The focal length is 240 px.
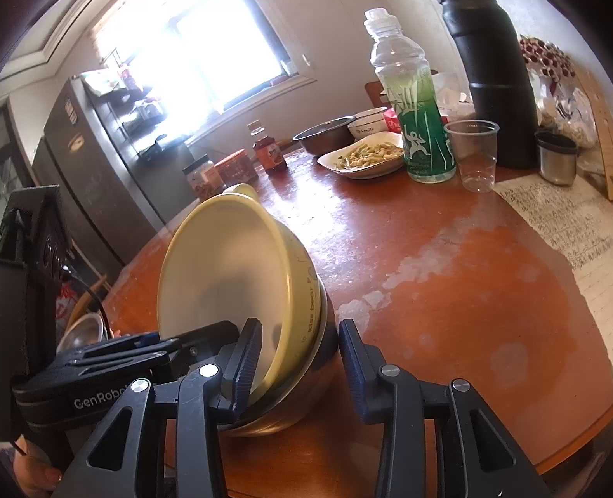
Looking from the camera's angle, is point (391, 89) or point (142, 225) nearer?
point (391, 89)

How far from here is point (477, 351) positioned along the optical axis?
0.357 ft

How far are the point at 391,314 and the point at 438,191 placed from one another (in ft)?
0.59

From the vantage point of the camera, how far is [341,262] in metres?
0.23

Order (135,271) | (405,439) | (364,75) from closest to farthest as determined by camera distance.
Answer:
(405,439) < (135,271) < (364,75)

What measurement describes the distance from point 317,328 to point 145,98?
1.58 meters

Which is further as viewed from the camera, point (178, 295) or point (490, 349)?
point (178, 295)

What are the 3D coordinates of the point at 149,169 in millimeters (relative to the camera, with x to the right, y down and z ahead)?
(-822, -434, 1018)

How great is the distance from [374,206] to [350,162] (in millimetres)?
153

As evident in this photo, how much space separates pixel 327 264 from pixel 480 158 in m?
0.20

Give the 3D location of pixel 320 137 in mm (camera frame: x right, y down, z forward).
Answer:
(32, -257, 508)

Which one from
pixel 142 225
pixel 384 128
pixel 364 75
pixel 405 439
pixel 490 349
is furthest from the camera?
pixel 364 75

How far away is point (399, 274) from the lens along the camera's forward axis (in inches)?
7.32

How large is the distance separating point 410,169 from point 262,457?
1.099 ft

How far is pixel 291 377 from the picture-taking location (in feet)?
0.28

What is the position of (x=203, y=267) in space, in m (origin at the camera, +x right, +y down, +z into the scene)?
(-0.069, 0.012, 0.151)

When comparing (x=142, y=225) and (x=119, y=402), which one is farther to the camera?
(x=142, y=225)

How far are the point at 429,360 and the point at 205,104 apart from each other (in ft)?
5.66

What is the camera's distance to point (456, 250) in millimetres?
176

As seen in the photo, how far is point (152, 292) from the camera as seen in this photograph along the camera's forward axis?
37.2 cm

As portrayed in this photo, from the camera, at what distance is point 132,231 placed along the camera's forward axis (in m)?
1.02

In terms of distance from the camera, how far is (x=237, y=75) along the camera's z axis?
1195 mm

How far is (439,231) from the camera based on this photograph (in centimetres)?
20.3
